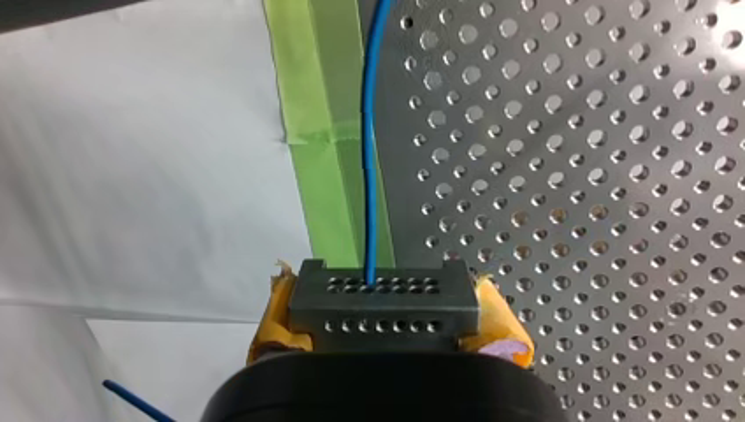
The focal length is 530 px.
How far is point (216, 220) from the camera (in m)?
0.333
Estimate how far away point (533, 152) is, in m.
0.281
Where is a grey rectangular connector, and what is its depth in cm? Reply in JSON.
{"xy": [383, 294], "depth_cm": 11.7}
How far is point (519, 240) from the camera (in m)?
0.299
